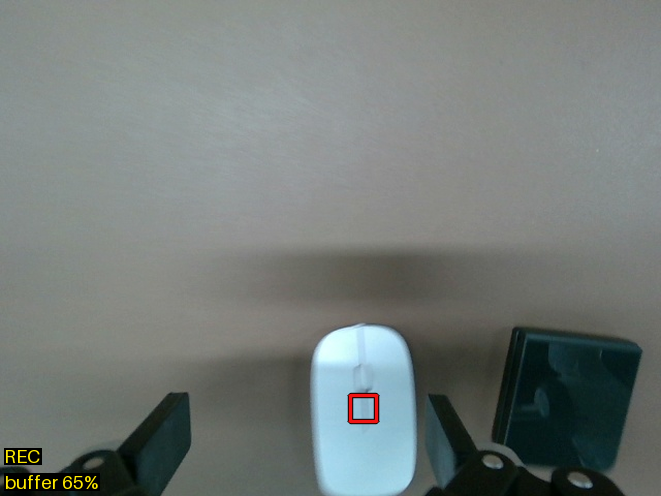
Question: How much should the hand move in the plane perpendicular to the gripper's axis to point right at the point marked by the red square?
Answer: Right 1.1 inches, down 1.3 inches.

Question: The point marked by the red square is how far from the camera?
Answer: 9.0 inches.

